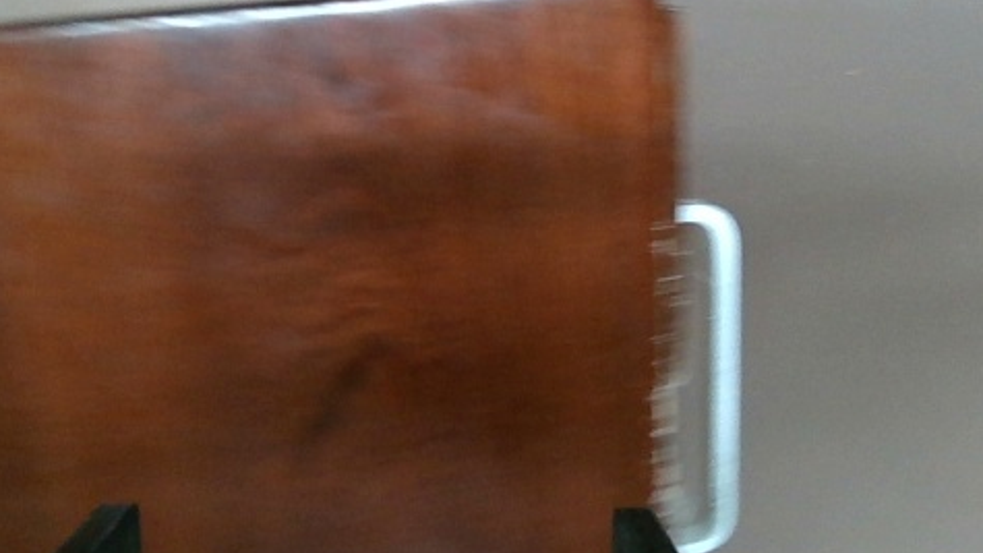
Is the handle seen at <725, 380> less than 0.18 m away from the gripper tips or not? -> nope
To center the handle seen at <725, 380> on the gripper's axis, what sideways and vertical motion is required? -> right by 0.201 m and down by 0.070 m
